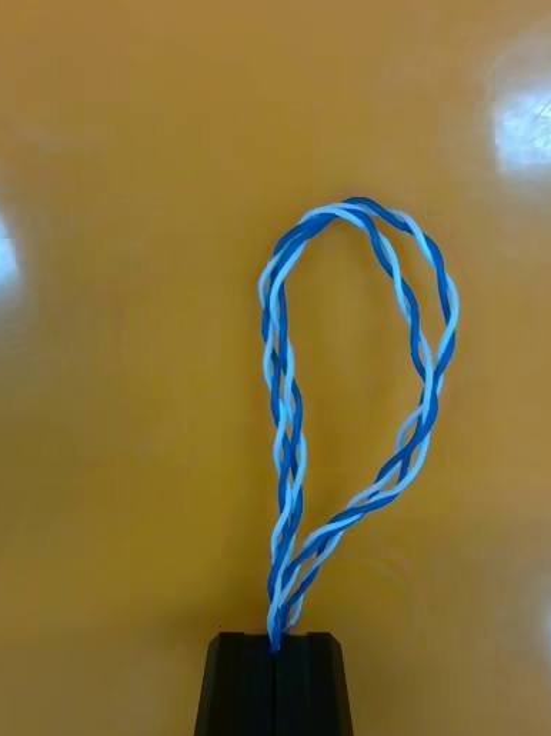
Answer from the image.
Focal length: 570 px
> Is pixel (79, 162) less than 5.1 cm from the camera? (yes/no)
no
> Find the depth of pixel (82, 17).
roughly 9.0 cm
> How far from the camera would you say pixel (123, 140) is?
roughly 9.4 cm
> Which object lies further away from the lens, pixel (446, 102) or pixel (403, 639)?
pixel (403, 639)
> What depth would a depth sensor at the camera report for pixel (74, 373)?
roughly 10.2 cm
